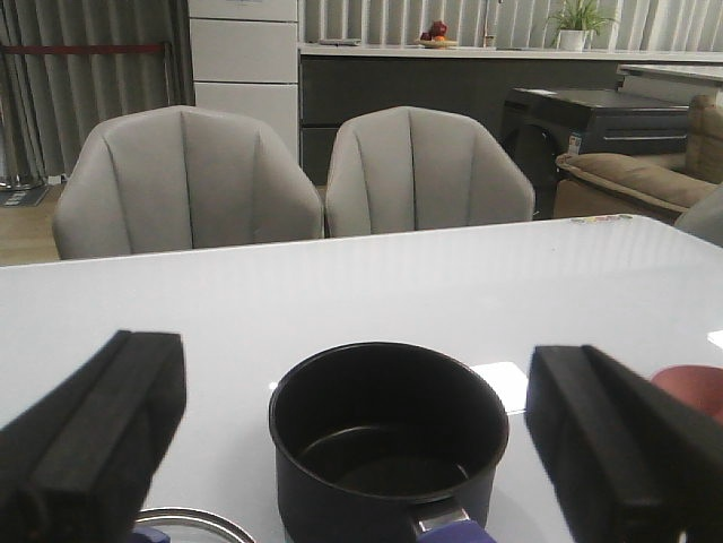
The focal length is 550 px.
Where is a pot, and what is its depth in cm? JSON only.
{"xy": [390, 430], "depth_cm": 49.1}
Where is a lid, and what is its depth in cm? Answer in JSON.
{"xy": [186, 524], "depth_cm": 40.2}
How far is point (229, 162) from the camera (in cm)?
113.9
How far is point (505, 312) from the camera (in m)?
0.725
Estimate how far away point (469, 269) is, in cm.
84.3
